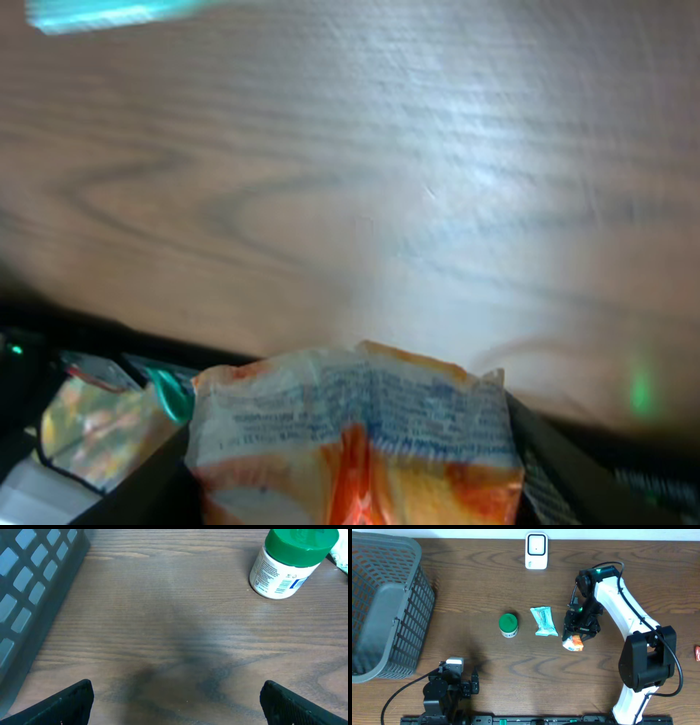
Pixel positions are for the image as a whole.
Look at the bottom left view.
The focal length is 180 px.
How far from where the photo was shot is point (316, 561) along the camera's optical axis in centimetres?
18.6

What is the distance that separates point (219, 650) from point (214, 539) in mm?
209

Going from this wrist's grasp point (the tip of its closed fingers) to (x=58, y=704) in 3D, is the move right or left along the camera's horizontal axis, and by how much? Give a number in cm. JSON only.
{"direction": "left", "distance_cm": 4.7}

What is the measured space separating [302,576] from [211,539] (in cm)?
16.8

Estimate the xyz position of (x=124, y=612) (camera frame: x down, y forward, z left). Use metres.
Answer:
(-0.020, 0.244, 0.071)

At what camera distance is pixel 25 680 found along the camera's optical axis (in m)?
0.204

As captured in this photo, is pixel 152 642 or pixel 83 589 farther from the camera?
pixel 83 589

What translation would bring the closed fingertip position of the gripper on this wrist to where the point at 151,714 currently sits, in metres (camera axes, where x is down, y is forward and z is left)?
(0.058, 0.088, 0.024)

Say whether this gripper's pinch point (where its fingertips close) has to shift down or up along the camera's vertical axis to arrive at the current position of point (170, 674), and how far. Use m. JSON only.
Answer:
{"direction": "down", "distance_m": 0.020}

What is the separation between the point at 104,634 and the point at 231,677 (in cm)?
16.4

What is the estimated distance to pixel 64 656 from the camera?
21.7cm

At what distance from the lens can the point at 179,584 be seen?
10.45 inches

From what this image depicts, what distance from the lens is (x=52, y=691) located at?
0.646 feet

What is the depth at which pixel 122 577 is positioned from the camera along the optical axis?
10.87 inches

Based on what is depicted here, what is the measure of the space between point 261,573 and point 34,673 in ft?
1.001

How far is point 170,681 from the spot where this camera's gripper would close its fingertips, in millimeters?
107

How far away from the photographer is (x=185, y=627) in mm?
231

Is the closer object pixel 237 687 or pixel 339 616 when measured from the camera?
pixel 237 687

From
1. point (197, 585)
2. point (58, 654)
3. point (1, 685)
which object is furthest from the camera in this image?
point (197, 585)

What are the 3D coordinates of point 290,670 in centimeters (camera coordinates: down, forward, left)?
(4.9, 20.0, -13.2)

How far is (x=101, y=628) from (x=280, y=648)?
22.7 centimetres

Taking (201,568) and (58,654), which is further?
(201,568)

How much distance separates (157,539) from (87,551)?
0.124 m

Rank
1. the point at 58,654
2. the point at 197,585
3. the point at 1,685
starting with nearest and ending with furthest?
the point at 1,685
the point at 58,654
the point at 197,585

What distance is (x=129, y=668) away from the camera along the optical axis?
20.7 centimetres

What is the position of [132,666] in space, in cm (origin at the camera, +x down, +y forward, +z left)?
(4.6, 20.8, 5.1)

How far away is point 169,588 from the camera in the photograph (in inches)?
10.34
